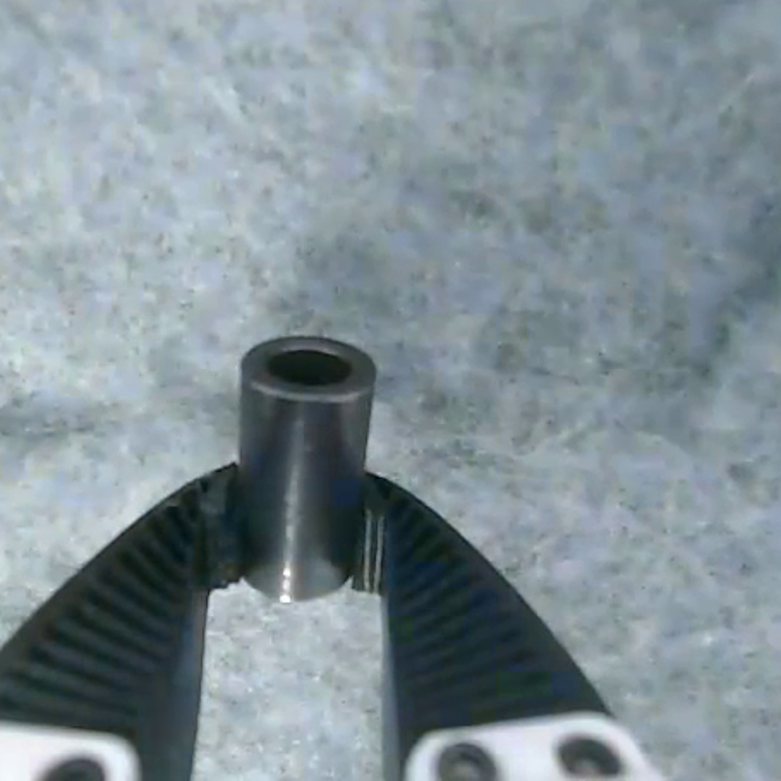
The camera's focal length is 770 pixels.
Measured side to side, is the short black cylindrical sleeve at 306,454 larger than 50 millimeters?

no

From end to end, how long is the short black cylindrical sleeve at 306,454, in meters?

around 0.040 meters

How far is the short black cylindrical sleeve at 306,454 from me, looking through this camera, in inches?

Maybe 4.2 inches.

